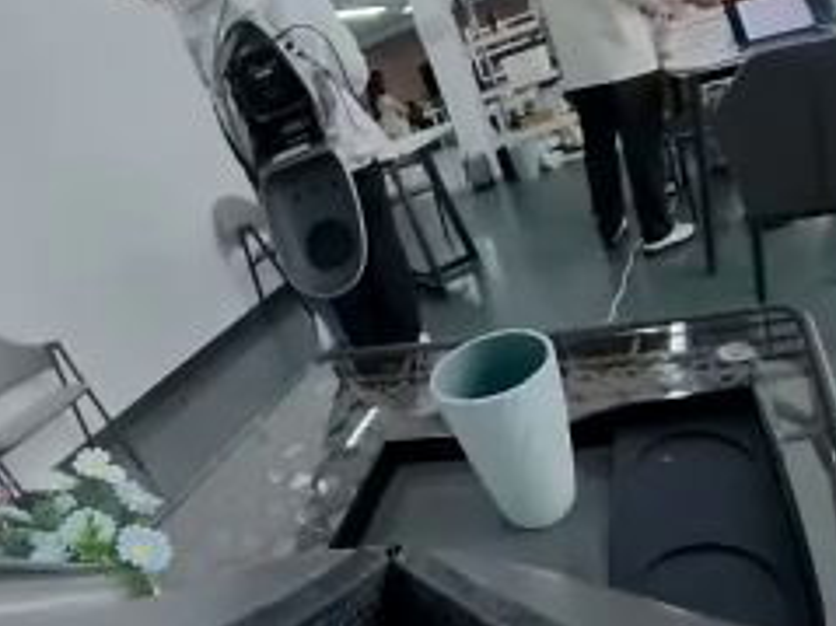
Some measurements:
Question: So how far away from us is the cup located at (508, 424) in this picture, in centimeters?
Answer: Estimated at 29.1 centimeters.

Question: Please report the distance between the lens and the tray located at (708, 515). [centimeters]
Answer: About 26.2 centimeters.

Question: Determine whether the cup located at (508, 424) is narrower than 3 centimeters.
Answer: No.

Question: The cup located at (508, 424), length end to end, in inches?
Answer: About 5.3 inches, I think.

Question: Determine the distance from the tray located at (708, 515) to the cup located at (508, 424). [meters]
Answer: Best guess: 0.129 meters.

